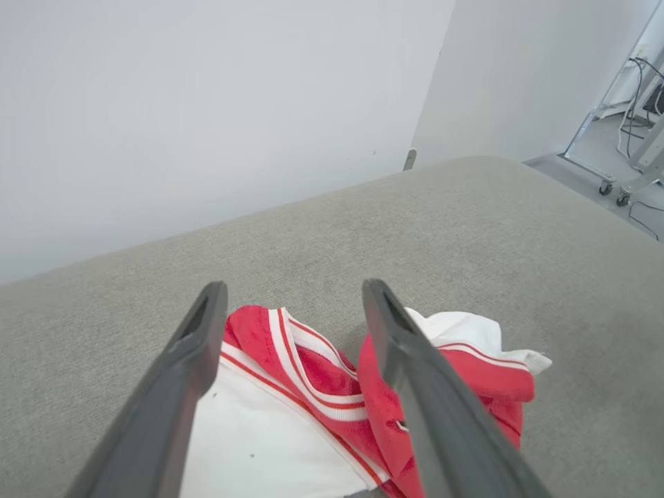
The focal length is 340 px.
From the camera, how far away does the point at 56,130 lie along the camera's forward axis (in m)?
0.34

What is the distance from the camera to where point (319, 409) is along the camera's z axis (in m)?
0.24

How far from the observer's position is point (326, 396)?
0.809 ft

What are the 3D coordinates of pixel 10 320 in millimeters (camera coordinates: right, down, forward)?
(-300, 68, 284)

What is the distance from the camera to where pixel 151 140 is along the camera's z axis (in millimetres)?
415

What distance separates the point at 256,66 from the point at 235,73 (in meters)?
0.03

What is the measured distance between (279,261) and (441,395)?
324 millimetres

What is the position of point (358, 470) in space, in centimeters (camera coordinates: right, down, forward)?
(1.8, 14.7, 23.0)

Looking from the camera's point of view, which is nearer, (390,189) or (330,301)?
(330,301)

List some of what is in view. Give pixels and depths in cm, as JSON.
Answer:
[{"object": "garment", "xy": [299, 408], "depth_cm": 25.0}]

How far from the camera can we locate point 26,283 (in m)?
0.32

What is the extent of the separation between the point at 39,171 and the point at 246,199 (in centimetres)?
28.7

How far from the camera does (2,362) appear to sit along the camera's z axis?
0.834 feet

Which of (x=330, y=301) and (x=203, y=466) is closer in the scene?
(x=203, y=466)

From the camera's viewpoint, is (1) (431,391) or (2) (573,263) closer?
(1) (431,391)

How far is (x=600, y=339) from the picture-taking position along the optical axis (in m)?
0.37

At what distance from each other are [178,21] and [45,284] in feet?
1.05

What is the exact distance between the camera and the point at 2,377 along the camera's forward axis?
9.66 inches
